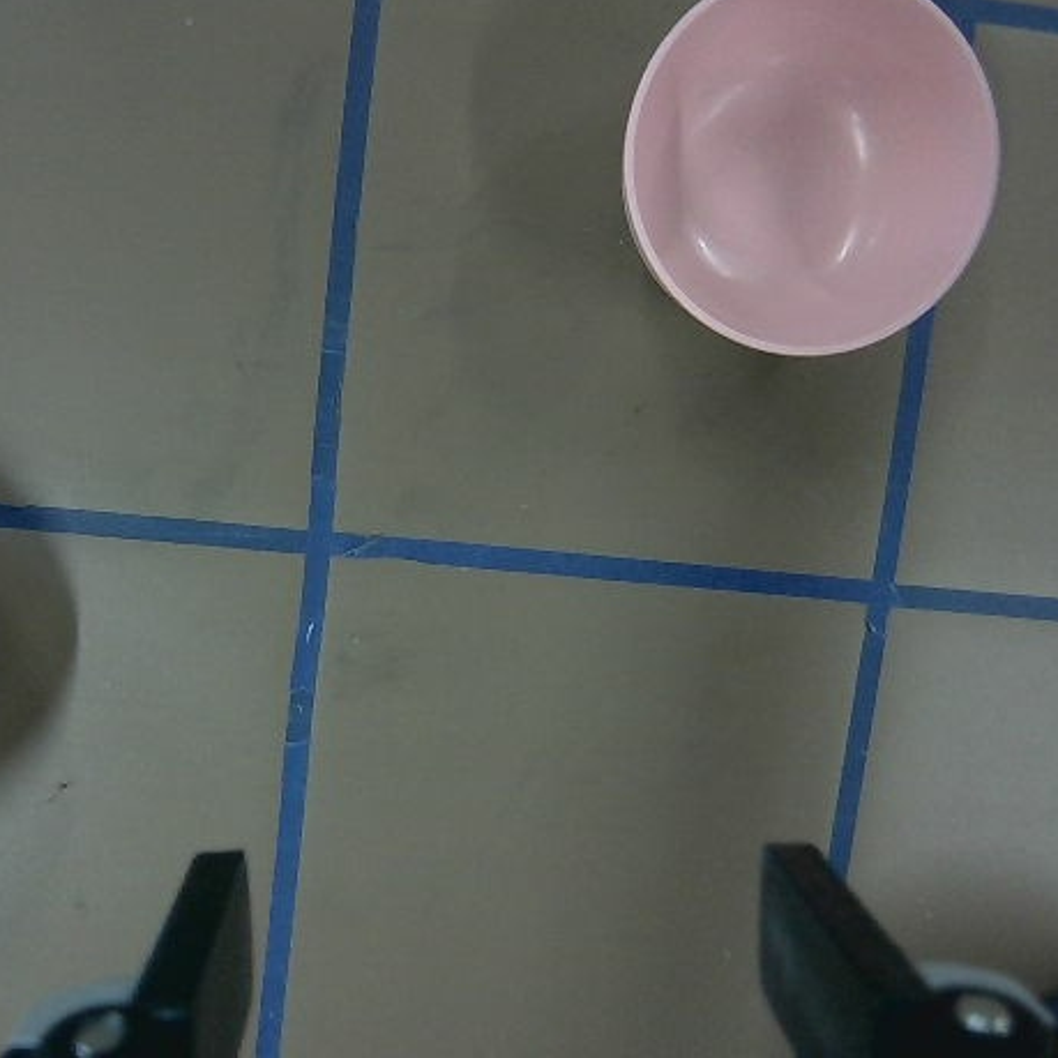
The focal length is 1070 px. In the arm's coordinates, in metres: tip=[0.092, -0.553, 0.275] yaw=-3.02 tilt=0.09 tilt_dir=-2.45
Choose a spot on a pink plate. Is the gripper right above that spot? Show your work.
Pink plate: pixel (814, 153)
Spot straight below the gripper: (406, 614)
Gap right in the image ≈ 0.161 m
Gap up in the image ≈ 0.179 m
Image right, in the arm's axes = (cos(yaw), sin(yaw)) = (cos(-3.02), sin(-3.02)) = (-0.993, -0.121)
Image up, in the arm's axes = (-sin(yaw), cos(yaw)) = (0.121, -0.993)
Move = gap right * image right + gap up * image up = 0.161 * (-0.993, -0.121) + 0.179 * (0.121, -0.993) = (-0.138, -0.197) m
Target = tip + move = (0.092, -0.553) + (-0.138, -0.197) = (-0.046, -0.750) m
Distance to move = sqrt((-0.138)^2 + (-0.197)^2) = 0.241 m
Lined up (within 0.02 m)? 0.241 >= 0.02, so no
